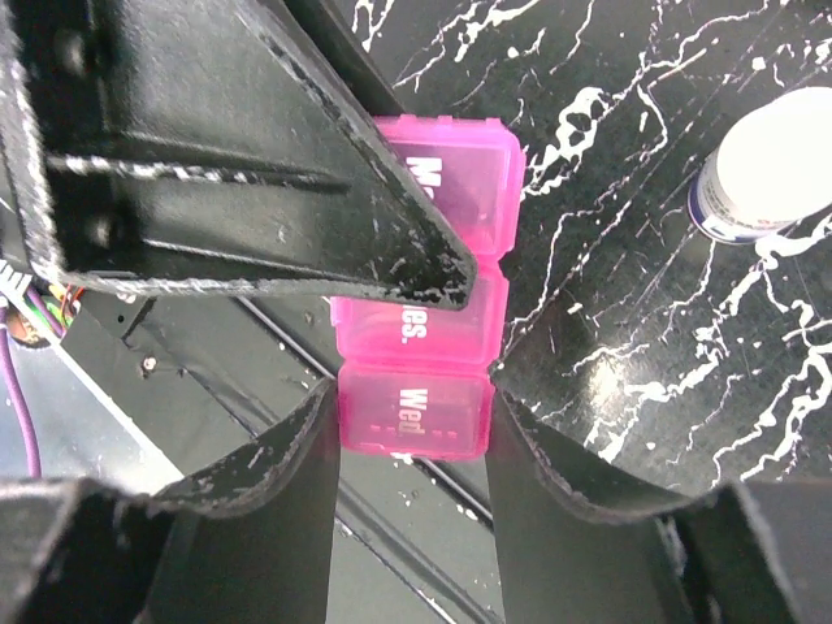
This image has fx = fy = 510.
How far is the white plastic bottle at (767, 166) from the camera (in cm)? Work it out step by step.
Actual size ~ 4.9 cm
Endpoints: (742, 117), (796, 220)
Size in pixels = sqrt((796 - 742)**2 + (220 - 117)**2) = 116 px
Distance from the camera = focal length * actual size / size in pixels = 510 * 4.9 / 116 = 21.5 cm
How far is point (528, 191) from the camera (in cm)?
30.6
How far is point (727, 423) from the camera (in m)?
0.27
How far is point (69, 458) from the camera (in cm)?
38.9
